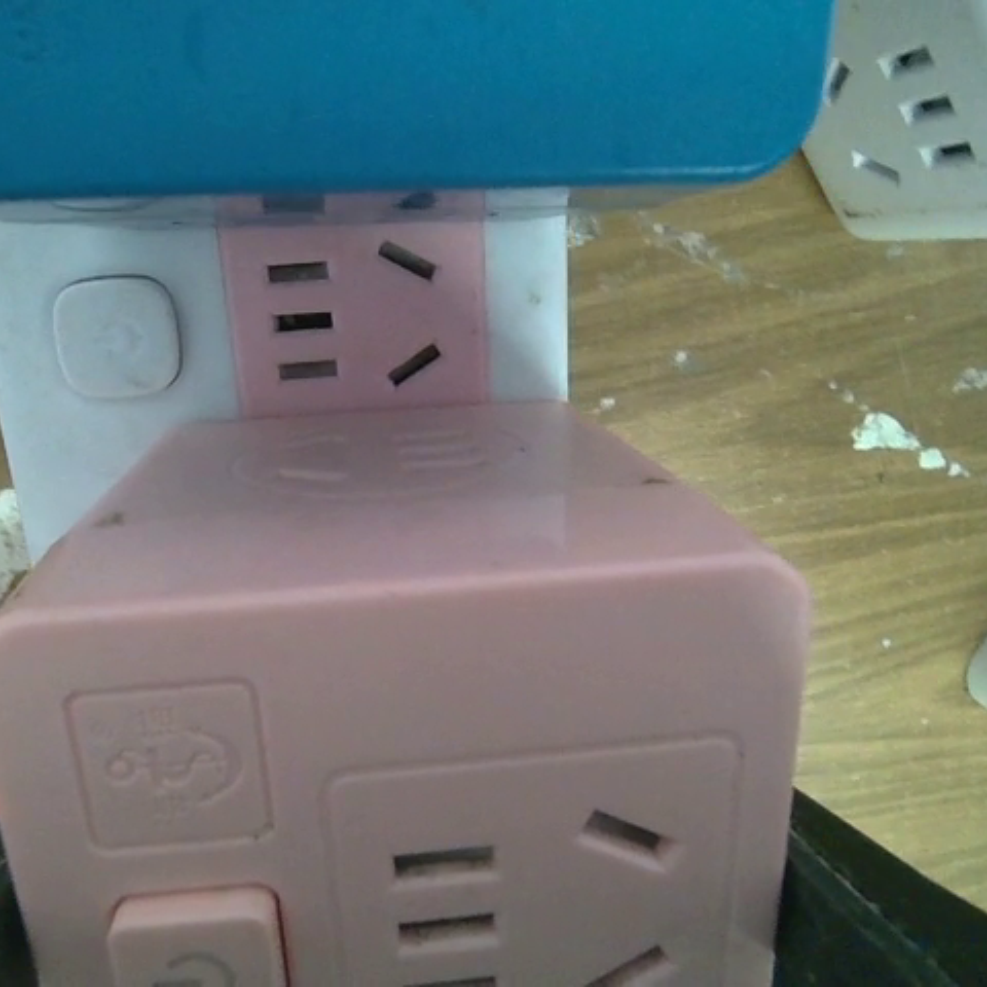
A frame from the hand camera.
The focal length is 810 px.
**Question:** If a printed copy of the photo were rotated by 180 degrees once, where would the white power strip at (101, 453) be, left or right?
**Answer:** Right.

**Question:** To place a cup beside the white power strip at (101, 453) on the side away from the pink cube plug adapter at (369, 679), should it go left or right of the white power strip at (101, 453) in the image?
**Answer:** Left.

